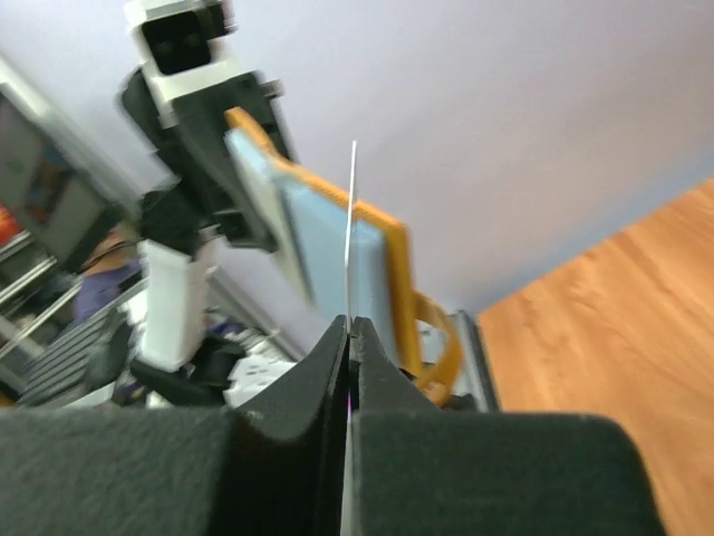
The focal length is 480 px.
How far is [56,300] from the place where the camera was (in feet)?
13.66

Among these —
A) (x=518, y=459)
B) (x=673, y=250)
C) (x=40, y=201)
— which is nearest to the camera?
(x=518, y=459)

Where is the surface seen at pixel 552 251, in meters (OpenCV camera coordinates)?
(0.326, -0.027, 0.784)

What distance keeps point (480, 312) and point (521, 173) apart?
25.2cm

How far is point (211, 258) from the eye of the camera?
0.50 m

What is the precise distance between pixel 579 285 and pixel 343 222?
0.60m

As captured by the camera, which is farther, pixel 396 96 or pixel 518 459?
pixel 396 96

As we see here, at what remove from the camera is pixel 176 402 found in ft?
1.83

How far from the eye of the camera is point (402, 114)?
705mm

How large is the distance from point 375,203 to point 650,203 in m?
0.42

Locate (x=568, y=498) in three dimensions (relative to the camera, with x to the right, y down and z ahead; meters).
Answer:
(0.013, 0.015, 0.030)

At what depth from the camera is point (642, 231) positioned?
2.257 feet

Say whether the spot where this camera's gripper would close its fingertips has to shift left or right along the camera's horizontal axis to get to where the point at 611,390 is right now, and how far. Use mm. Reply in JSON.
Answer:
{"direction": "right", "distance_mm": 286}

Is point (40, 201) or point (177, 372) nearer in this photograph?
point (177, 372)

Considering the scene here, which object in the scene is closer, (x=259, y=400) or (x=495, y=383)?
(x=259, y=400)

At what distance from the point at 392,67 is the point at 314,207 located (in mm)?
536

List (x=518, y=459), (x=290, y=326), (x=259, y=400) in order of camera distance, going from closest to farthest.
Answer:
(x=518, y=459)
(x=259, y=400)
(x=290, y=326)

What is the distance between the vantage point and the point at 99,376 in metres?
0.61

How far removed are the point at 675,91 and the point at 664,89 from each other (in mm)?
16

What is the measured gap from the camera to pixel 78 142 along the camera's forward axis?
0.74 metres

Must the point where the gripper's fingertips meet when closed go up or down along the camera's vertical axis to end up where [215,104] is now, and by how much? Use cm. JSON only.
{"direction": "up", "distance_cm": 12.2}

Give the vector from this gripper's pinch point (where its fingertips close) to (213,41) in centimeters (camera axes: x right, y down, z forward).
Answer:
(-9.2, -16.5, 16.2)

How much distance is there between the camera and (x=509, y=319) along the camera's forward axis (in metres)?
0.74

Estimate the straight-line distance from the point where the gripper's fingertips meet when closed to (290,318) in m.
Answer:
0.74

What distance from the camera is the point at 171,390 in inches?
21.75

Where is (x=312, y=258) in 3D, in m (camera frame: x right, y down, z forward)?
(-0.021, -0.005, 0.233)

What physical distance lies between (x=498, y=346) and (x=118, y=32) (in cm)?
70.6
